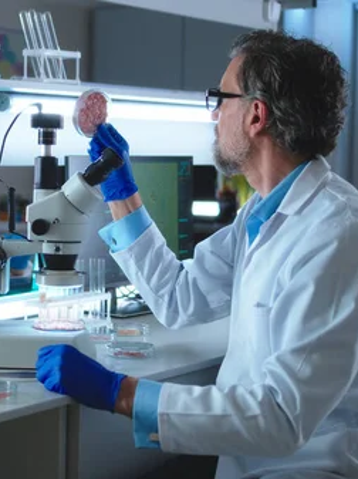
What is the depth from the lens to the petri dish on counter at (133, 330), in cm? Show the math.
Opposite edges: (113, 331), (149, 331)
True size across the view ≈ 8.6 cm
Size in the image = 149 - 113 = 36 px
Focal length ≈ 960 px
Distance = focal length · true size / size in the image = 960 · 8.6 / 36 = 229.3 cm
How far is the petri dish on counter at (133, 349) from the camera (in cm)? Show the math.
Opposite edges: (106, 349), (154, 349)
True size across the view ≈ 10.4 cm
Size in the image = 154 - 106 = 48 px
Distance = focal length · true size / size in the image = 960 · 10.4 / 48 = 208.0 cm
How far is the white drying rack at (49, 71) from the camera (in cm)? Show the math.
Opposite edges: (23, 62), (80, 67)
True size across the view ≈ 14.4 cm
Size in the image = √((80 - 23)² + (67 - 62)²) = 57 px
Distance = focal length · true size / size in the image = 960 · 14.4 / 57 = 242.5 cm
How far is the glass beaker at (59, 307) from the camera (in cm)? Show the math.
Opposite edges: (33, 322), (83, 323)
True size across the view ≈ 11.7 cm
Size in the image = √((83 - 33)² + (323 - 322)²) = 50 px
Distance = focal length · true size / size in the image = 960 · 11.7 / 50 = 224.6 cm
